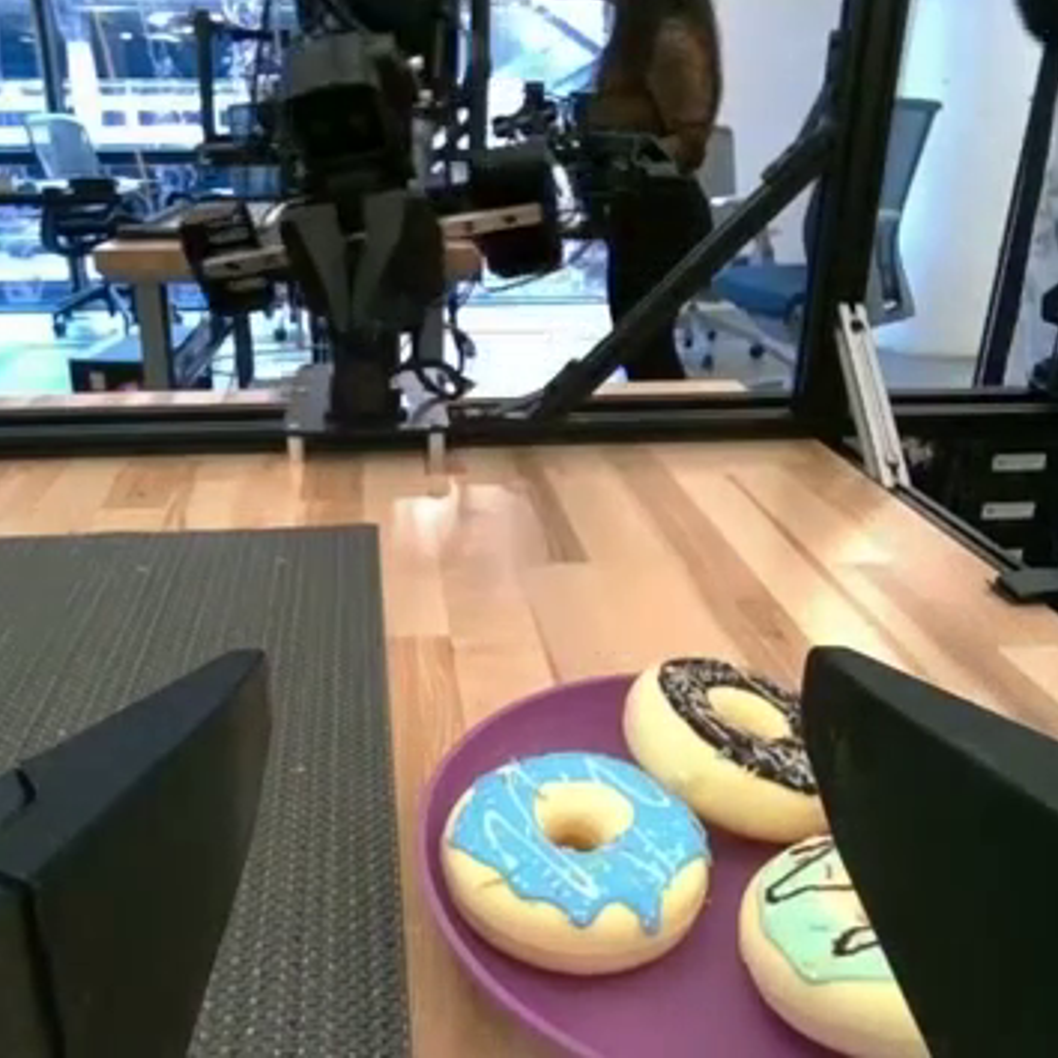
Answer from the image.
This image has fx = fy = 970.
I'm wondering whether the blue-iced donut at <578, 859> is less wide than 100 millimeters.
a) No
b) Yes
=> b)
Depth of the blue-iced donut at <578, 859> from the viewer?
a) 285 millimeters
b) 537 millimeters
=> a)
